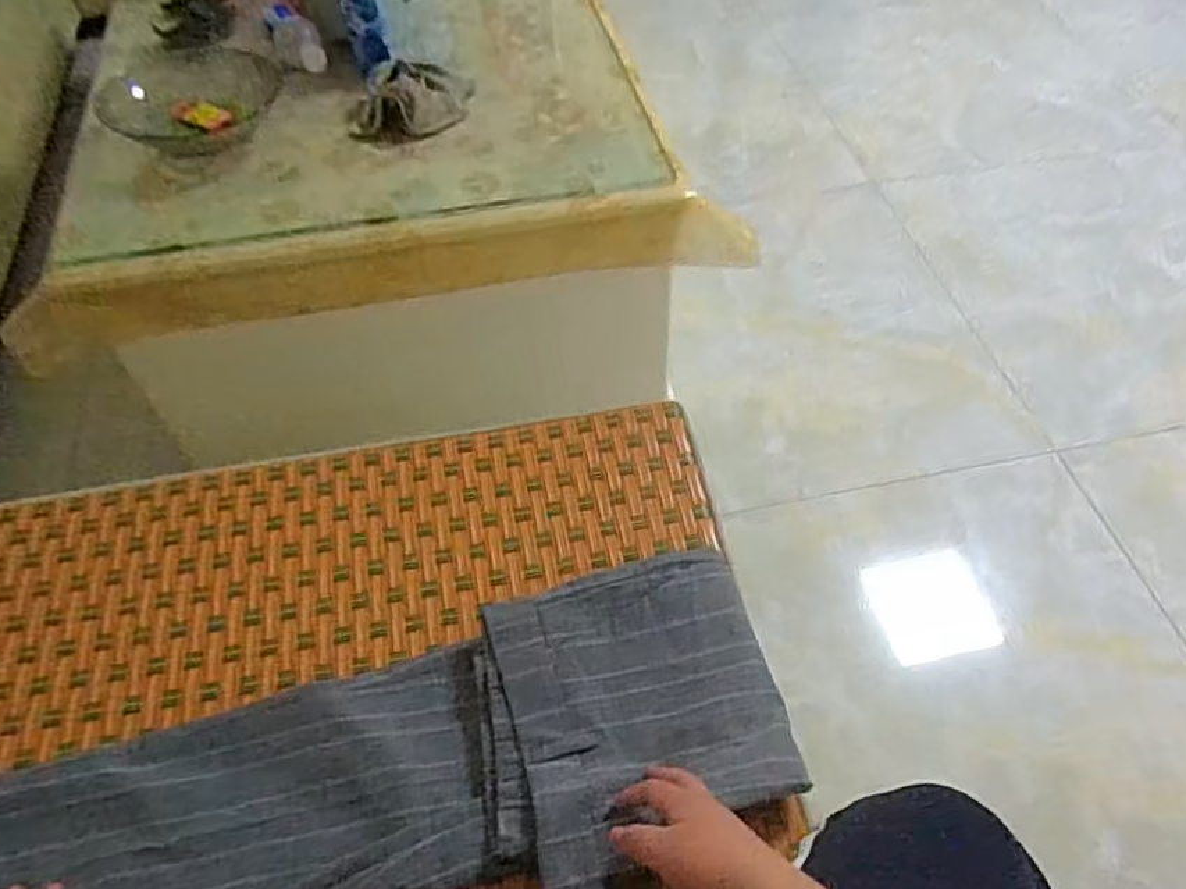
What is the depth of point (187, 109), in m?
1.065
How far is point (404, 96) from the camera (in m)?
1.097
